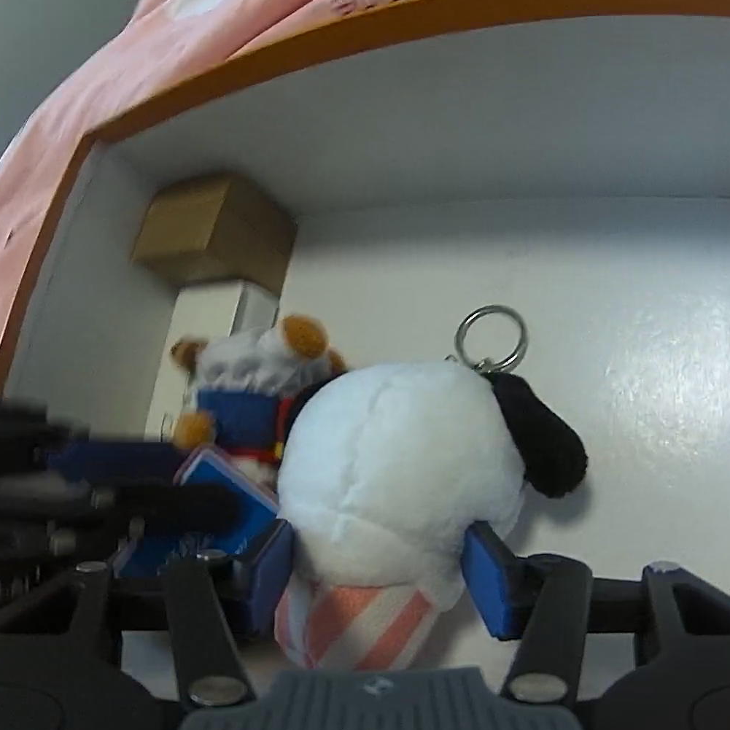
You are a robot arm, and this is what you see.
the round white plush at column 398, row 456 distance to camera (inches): 5
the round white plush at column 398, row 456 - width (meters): 0.07
